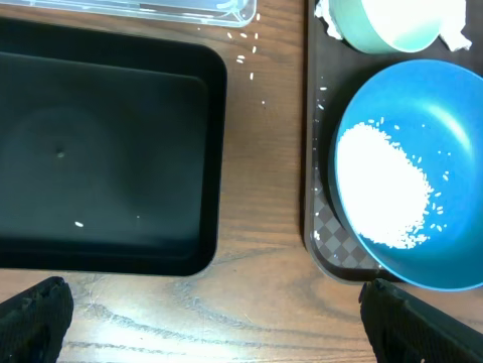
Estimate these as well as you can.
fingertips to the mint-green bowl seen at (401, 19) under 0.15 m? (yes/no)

no

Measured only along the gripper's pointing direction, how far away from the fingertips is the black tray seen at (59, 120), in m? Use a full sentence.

Along the tool axis, the black tray seen at (59, 120) sits beyond the tool tip by 0.200 m.

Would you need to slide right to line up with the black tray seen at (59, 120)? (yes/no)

no

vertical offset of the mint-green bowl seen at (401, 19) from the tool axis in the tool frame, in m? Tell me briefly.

Go 0.076 m up.

